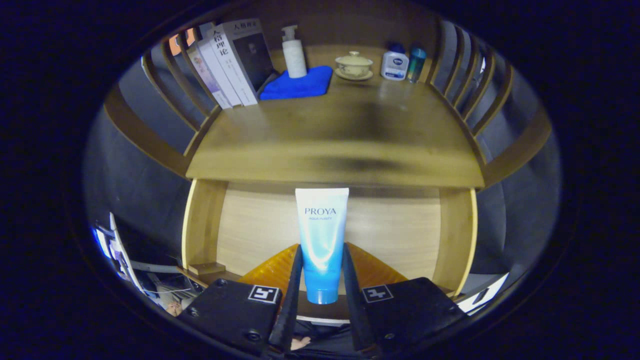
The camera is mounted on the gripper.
- By how much does the camera's distance to point (354, 168) exceed its distance to the tube @ (322, 240) (mm)? No need to be exact.
- 77 mm
- How far back from the lens is point (216, 127) (mm)? No need to be exact.
- 264 mm
- Please report the distance between the lens and point (278, 244). (Unit: mm) No need to be exact.
- 283 mm
- Which one's further back, point (420, 139) or point (399, 249)?
- Point (399, 249)
